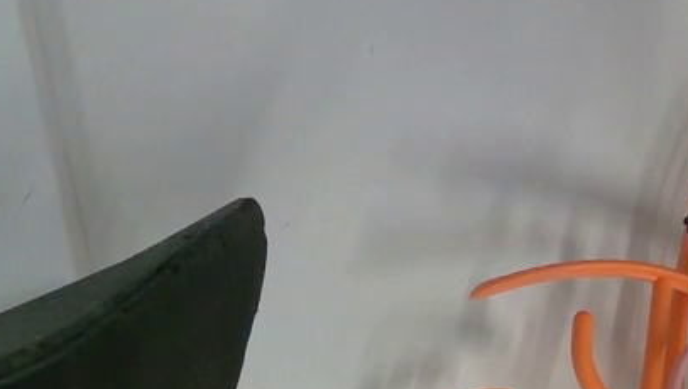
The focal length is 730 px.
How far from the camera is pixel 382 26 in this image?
30.1 centimetres

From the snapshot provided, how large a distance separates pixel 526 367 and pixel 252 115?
139 millimetres

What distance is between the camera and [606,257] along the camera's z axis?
0.272 meters

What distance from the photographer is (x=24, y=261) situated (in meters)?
0.252

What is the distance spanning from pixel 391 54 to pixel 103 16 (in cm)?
11.2

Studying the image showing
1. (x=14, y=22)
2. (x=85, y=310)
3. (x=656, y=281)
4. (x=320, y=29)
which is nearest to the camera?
(x=85, y=310)

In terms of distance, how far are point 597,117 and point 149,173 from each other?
176mm

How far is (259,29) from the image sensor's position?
29.9 centimetres

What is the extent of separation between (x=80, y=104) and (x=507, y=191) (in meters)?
0.163

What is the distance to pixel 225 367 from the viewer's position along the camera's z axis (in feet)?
0.444

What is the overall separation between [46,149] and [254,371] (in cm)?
10.1

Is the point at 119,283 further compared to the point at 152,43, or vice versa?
the point at 152,43

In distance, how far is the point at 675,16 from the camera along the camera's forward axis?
30.6cm

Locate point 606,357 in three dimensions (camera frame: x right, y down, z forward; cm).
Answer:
(9.7, 6.1, 26.1)

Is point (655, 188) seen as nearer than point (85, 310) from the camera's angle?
No

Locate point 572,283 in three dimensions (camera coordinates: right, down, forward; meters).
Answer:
(0.087, 0.034, 0.270)

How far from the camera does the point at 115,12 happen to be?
299mm

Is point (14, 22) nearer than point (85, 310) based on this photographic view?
No

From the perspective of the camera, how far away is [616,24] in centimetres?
30.4

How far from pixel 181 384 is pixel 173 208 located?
164mm

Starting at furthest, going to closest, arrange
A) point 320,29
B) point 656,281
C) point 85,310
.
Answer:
point 320,29 → point 656,281 → point 85,310

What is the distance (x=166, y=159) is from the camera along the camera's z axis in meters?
0.282

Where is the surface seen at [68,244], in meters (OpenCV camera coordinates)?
(-0.086, 0.015, 0.254)
